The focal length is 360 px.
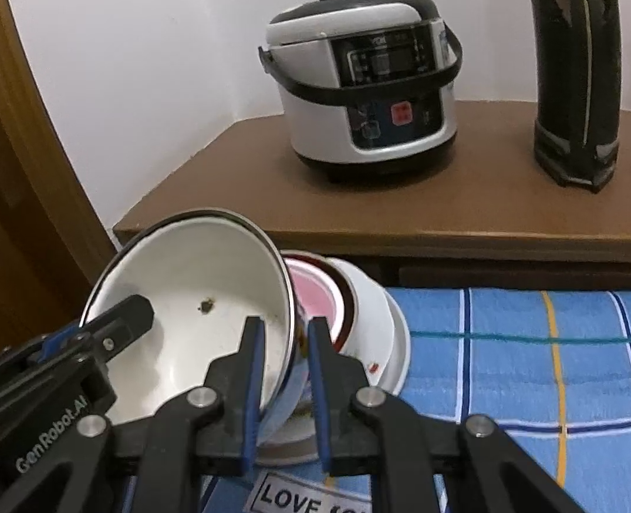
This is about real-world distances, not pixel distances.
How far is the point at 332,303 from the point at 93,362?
0.519 feet

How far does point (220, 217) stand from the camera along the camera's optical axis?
141 millimetres

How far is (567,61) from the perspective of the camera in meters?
0.249

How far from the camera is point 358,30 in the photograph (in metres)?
0.280

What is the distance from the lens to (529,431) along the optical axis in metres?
0.198

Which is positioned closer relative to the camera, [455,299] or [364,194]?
[455,299]

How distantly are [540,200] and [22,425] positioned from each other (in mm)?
410

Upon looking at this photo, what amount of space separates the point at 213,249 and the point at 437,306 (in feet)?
0.724

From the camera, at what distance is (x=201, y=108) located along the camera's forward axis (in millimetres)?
620

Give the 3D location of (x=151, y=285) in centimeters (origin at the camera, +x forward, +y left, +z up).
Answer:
(15.6, 7.7, -1.4)

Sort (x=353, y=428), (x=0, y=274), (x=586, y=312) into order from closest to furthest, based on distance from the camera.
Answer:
(x=353, y=428) → (x=586, y=312) → (x=0, y=274)

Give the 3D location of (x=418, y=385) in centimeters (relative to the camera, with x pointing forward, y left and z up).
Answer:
(25.0, -7.8, -9.6)

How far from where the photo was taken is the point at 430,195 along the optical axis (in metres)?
0.361

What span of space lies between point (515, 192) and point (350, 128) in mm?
187

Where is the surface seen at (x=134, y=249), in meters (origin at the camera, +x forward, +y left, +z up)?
(0.149, 0.082, 0.003)

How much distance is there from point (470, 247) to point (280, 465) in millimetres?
241

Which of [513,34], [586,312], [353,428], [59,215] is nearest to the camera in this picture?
[353,428]

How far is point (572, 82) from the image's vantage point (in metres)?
0.255

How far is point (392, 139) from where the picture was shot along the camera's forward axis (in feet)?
1.135

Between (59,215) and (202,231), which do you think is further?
(59,215)

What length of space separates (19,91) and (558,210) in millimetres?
601

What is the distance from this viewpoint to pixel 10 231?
1.405 ft

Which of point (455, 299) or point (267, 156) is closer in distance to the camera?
point (455, 299)
